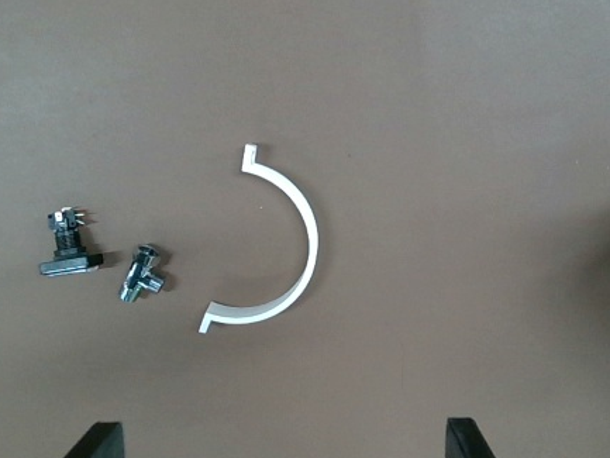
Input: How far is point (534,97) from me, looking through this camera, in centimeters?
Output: 50.0 centimeters
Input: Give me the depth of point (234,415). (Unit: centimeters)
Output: 58.8 centimeters
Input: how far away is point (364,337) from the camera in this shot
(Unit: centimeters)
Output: 56.1 centimeters
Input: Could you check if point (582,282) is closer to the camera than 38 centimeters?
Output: nope
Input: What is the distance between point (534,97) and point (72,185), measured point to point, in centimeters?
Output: 45.3 centimeters
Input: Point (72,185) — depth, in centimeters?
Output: 54.6 centimeters
